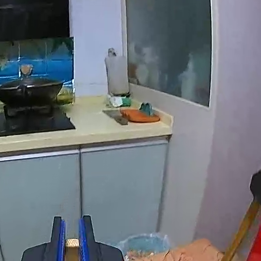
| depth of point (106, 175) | 1.094 m. |
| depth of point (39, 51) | 1.376 m. |
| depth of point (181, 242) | 1.096 m. |
